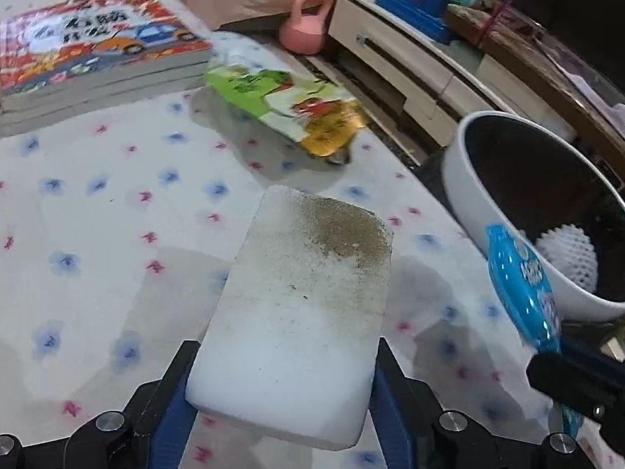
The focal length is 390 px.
Query: Hey, can you tell me if the white sponge block at (306, 302) is wider than 9 cm? Write 1 for yes and 0 for no.
Result: 0
Query: The blue wrapper is where the white sponge block at (306, 302) has to end up. Which way does it move, left or right?
Result: right
Query: For the bin at (476, 195) to end up horizontally centred in the image, which way sideways does it need to move?
Result: left
